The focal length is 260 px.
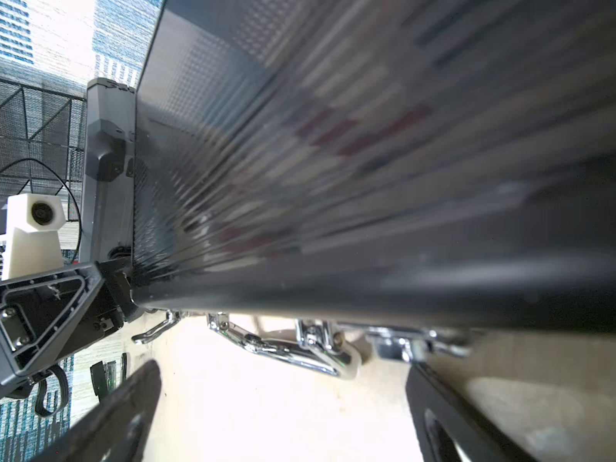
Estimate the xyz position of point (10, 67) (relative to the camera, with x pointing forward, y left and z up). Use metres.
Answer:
(0.437, 0.559, 0.286)

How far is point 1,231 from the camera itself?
207 mm

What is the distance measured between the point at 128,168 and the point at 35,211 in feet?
0.307

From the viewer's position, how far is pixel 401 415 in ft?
0.365

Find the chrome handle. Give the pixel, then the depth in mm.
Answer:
(296,354), 144 mm

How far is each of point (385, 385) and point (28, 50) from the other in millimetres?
720

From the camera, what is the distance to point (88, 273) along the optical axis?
18.2 centimetres

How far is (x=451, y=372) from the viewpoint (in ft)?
0.324

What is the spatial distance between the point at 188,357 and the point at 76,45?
55.9 centimetres

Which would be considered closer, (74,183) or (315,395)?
(315,395)

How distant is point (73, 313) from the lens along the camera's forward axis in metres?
0.176

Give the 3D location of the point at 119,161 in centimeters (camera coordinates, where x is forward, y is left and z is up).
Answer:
(27.6, 21.4, 7.4)

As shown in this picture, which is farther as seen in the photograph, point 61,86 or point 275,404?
point 61,86

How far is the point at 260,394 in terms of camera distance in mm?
184

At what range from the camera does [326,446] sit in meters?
0.140

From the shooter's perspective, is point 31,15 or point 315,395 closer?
point 315,395

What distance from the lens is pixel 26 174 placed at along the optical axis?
613 millimetres

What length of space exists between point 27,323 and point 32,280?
1.14 inches
